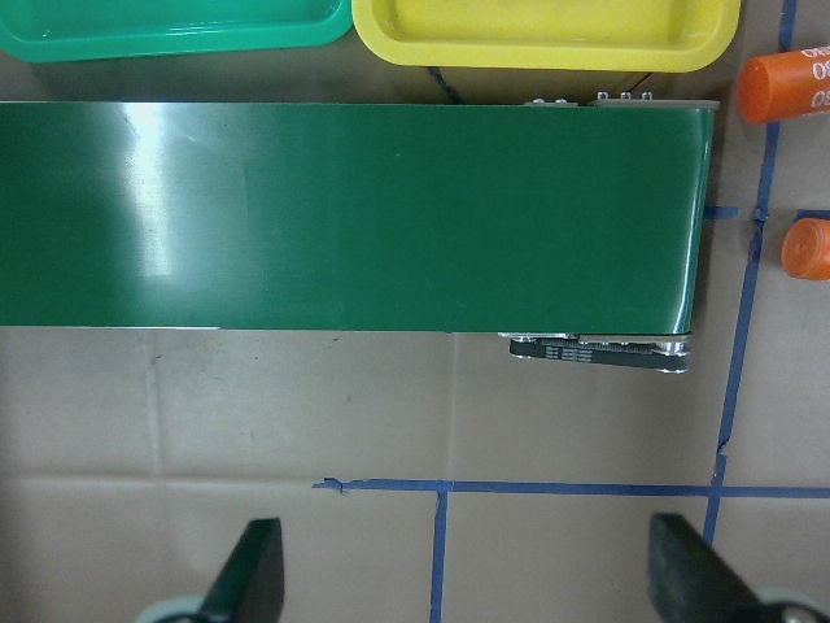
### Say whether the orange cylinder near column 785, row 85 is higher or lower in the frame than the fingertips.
higher

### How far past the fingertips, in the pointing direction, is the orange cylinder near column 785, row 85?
25.9 cm

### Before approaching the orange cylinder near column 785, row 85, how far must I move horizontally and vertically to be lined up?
23.5 cm right and 18.8 cm up

